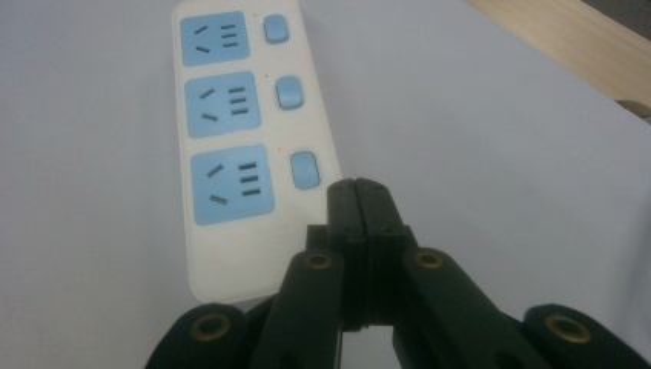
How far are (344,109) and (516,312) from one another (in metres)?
0.139

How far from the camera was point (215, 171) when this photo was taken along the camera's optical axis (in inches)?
5.87

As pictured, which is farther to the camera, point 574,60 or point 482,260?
point 574,60

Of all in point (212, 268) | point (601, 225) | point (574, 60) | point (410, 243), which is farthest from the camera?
point (574, 60)

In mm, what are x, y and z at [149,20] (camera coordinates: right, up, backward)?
(-115, 107, -217)

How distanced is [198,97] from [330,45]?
0.316 feet

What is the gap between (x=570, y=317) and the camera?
5.7 centimetres

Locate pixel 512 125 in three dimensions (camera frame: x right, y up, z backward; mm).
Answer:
(112, 35, -199)

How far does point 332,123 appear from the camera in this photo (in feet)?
0.638

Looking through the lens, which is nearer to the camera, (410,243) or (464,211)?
(410,243)

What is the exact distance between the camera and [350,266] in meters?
0.081

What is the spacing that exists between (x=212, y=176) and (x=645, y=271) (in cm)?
22.1

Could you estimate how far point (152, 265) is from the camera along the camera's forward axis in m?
0.163

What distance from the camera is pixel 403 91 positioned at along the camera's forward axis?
0.204 meters

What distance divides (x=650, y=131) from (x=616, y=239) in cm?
7.8

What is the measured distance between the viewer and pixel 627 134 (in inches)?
7.86

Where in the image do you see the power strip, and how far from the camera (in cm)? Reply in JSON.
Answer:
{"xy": [234, 139], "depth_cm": 15.5}

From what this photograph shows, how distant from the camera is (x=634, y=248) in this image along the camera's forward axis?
0.175m
